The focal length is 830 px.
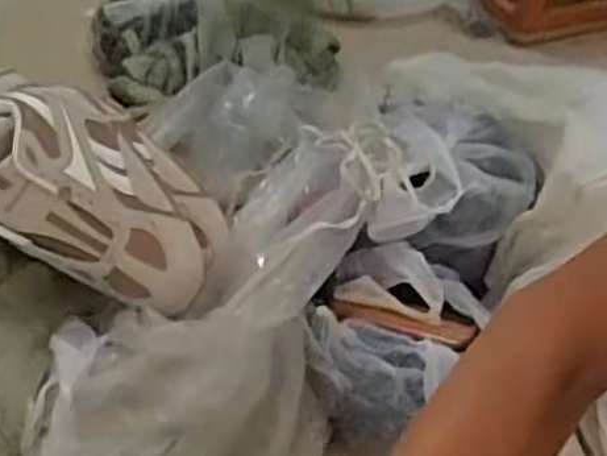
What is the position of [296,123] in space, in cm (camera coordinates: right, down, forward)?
(-0.8, -13.2, 104.4)

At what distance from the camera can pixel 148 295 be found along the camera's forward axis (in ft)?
2.586

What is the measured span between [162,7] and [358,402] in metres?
0.850

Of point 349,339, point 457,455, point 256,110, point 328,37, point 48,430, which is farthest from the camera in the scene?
point 328,37

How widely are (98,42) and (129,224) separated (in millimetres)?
726

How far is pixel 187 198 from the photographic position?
0.838 meters

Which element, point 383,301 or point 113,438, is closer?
point 113,438

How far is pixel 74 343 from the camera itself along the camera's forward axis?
0.757 m

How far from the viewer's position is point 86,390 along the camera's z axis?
0.724m

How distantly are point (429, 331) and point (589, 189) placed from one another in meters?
0.219

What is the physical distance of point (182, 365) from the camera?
0.747m

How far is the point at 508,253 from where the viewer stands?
96.4 centimetres

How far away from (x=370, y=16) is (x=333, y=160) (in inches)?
32.95

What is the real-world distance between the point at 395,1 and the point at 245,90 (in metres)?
0.831

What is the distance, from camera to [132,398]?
2.425 ft

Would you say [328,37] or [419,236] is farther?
[328,37]

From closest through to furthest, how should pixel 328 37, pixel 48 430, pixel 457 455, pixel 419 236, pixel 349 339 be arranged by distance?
1. pixel 457 455
2. pixel 48 430
3. pixel 349 339
4. pixel 419 236
5. pixel 328 37

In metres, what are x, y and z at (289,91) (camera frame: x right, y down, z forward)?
(-0.019, -0.176, 1.064)

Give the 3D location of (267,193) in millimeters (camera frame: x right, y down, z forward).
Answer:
(-40, -39, 927)

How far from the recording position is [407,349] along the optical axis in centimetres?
84.3

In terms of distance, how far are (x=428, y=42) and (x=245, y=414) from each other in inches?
44.93

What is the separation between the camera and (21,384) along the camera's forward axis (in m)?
0.752

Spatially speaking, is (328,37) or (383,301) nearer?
(383,301)
